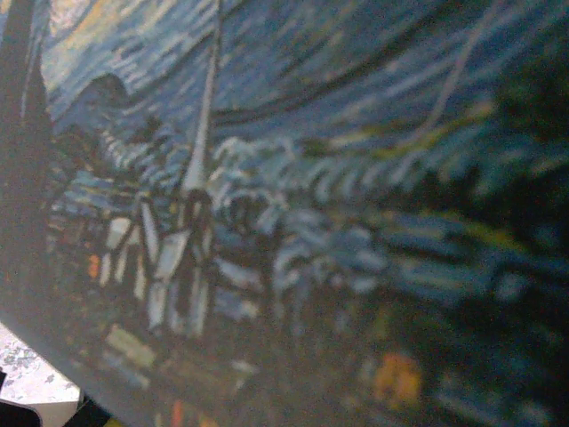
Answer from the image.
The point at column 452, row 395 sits four centimetres from the camera.
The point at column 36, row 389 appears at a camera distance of fifty-three centimetres.
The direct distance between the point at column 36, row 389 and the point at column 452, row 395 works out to sixty-eight centimetres.
